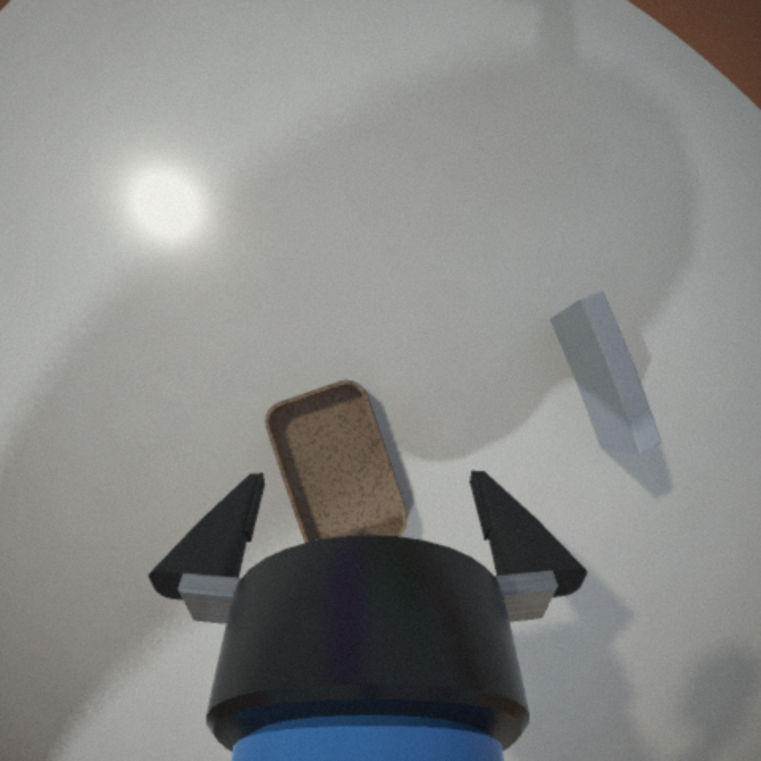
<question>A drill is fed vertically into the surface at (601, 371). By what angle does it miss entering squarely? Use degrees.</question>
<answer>89</answer>
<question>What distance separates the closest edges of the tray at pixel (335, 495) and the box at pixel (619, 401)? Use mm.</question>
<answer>82</answer>
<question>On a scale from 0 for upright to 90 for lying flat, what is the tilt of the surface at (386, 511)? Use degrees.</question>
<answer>90</answer>
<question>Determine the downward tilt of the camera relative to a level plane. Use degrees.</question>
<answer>85</answer>
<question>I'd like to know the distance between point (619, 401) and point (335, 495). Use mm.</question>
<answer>115</answer>
